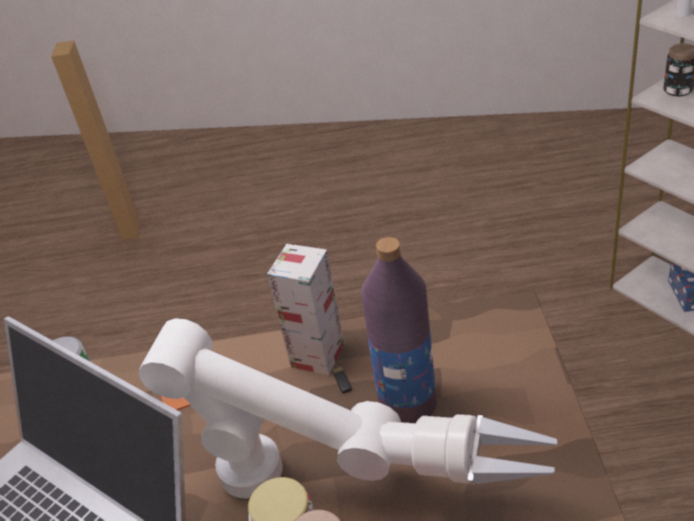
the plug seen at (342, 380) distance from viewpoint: 1.31 m
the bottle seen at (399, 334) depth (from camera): 1.12 m
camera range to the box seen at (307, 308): 1.24 m
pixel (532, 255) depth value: 2.71 m
